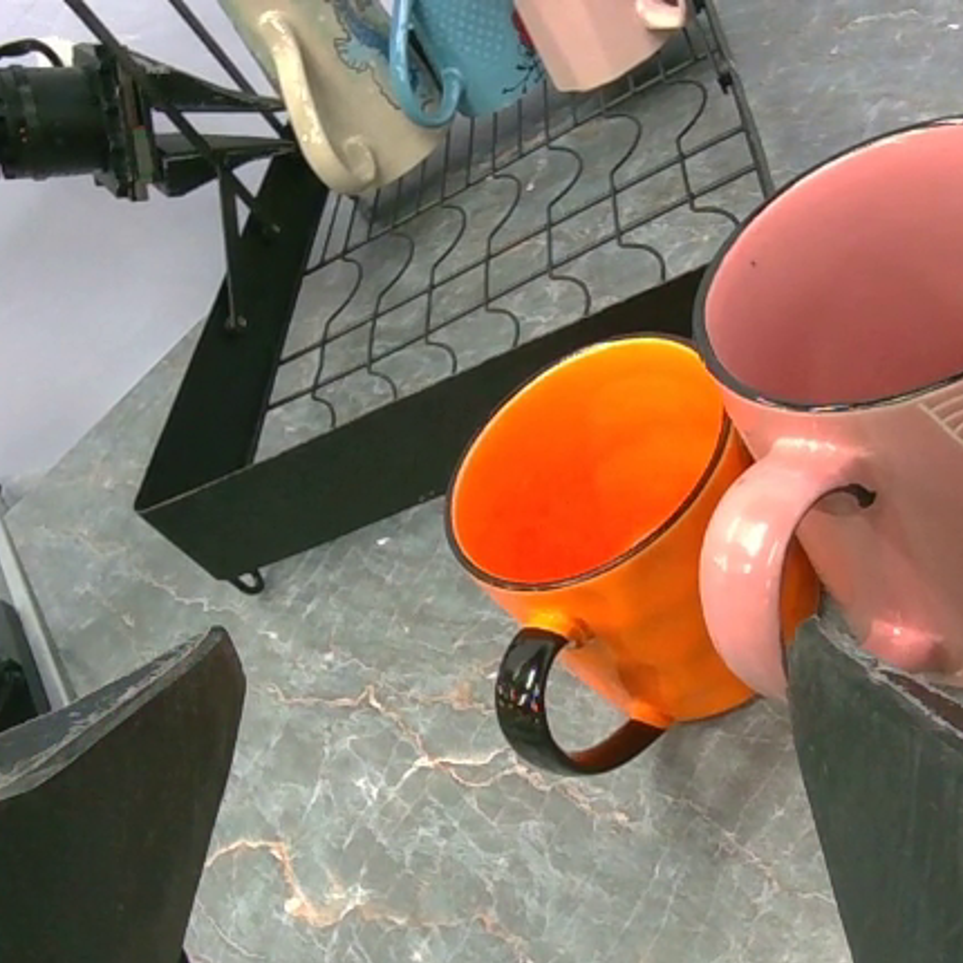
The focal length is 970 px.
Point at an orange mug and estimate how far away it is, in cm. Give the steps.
Position in the image: (601, 464)
Edge pixels: (561, 361), (662, 730)
Apparent size = √((662 - 561)² + (730 - 361)²) = 383 px
True size ≈ 11.4 cm
Distance = focal length × true size / apparent size = 970 × 11.4 / 383 = 28.9 cm
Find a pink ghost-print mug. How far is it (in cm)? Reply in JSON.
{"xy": [919, 296], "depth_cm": 24.1}
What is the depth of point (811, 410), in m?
0.186
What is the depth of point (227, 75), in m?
0.735
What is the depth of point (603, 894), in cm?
27.9
